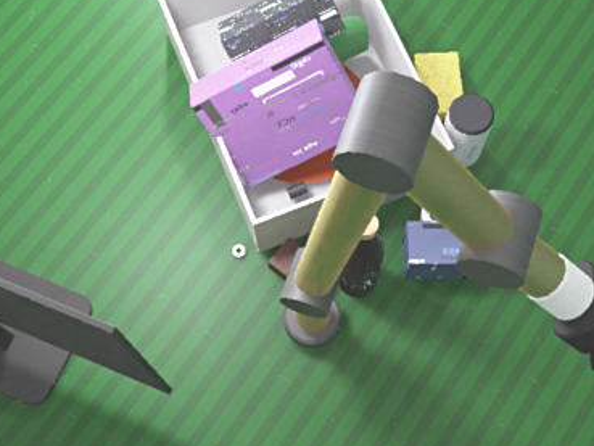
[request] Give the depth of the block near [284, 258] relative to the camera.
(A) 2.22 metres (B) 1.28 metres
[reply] B
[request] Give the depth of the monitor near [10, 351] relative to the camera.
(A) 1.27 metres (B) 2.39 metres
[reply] A
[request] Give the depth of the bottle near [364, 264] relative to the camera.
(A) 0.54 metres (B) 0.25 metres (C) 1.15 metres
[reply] C
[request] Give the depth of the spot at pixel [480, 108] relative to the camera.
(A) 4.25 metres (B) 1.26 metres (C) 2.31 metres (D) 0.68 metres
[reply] B
